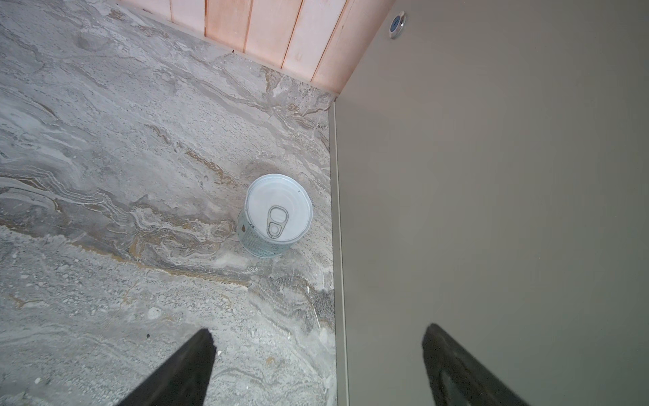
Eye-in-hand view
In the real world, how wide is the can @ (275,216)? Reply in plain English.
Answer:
71 mm or so.
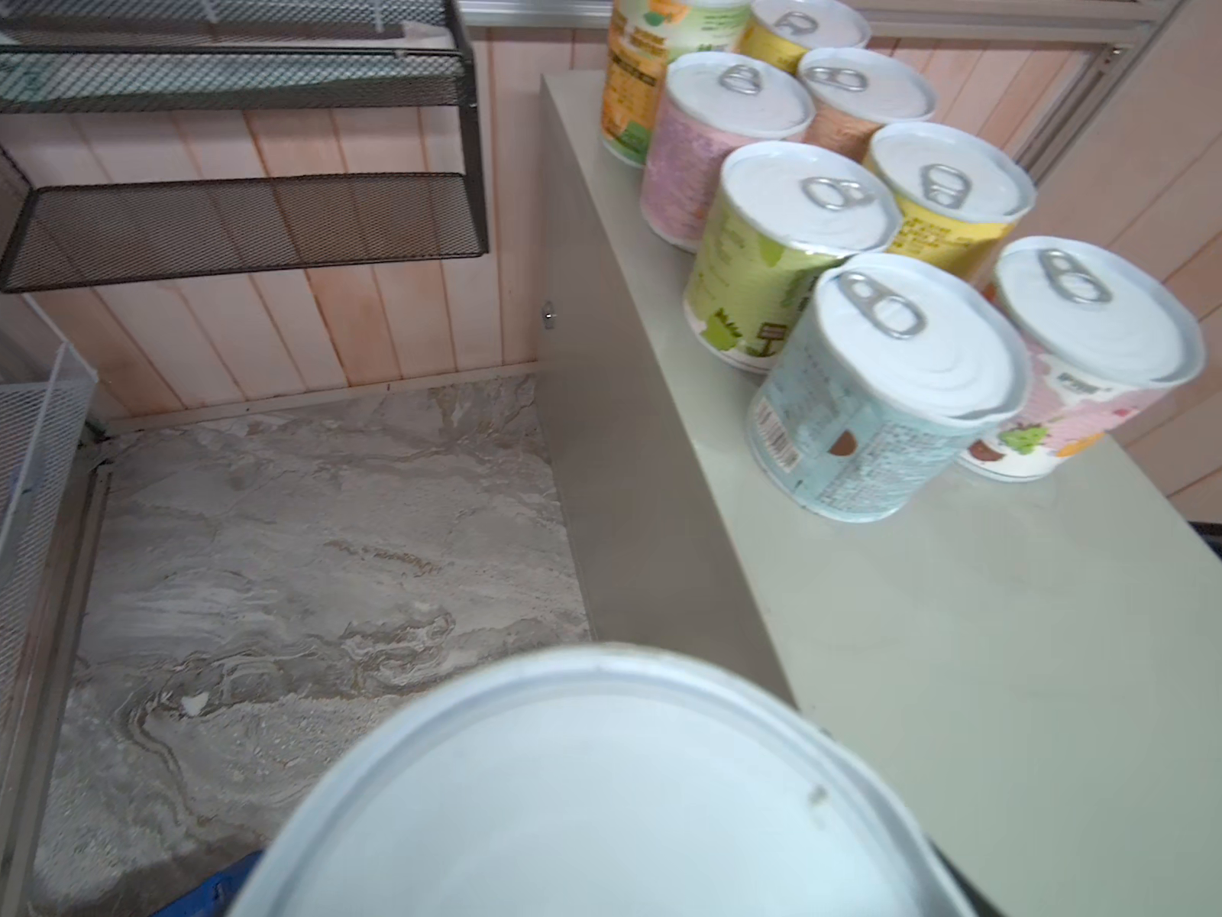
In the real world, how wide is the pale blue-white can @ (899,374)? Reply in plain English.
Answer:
69 mm or so.
